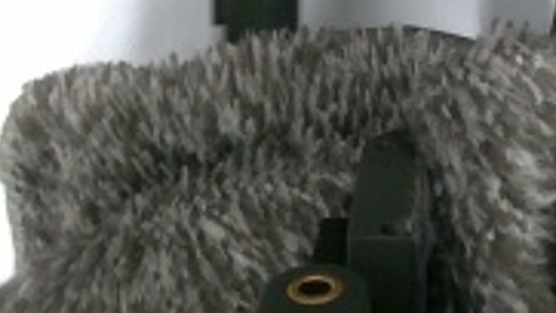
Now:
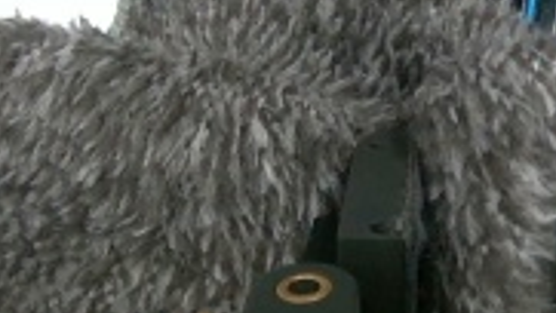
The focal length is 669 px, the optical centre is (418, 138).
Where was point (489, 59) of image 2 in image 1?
moved
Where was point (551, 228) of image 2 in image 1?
moved
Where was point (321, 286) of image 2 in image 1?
on the gripper
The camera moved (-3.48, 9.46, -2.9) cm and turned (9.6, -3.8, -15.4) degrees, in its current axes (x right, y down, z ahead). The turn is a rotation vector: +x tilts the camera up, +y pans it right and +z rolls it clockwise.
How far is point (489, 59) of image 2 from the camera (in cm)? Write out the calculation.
Match in image 1: it moved, so can't triangulate
Depth by eye ≈ 9.0 cm
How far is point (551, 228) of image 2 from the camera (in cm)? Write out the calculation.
Match in image 1: it moved, so can't triangulate
Depth by eye ≈ 8.2 cm
